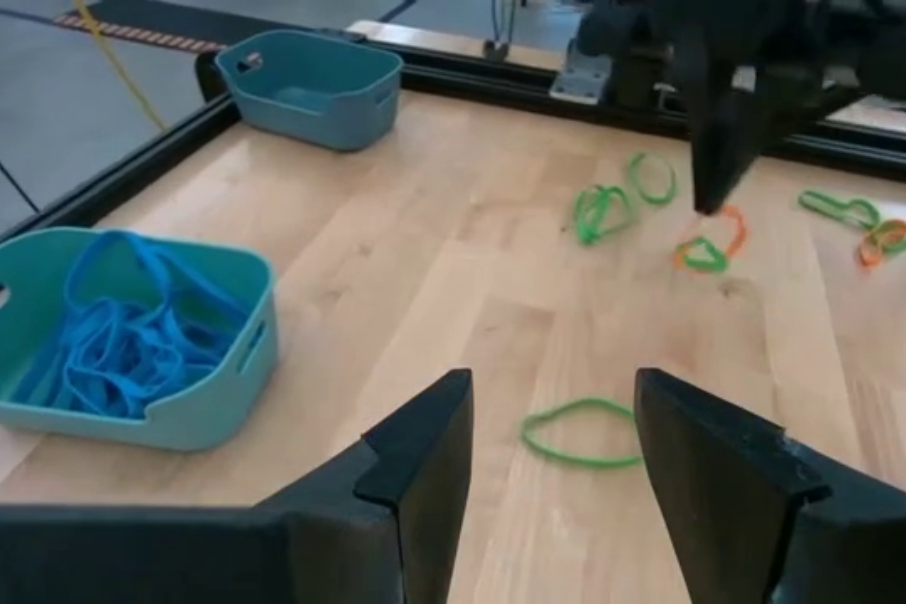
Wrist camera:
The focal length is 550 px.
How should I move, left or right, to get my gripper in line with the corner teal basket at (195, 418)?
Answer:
left
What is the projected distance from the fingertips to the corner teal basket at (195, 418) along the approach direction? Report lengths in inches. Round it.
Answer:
roughly 5 in
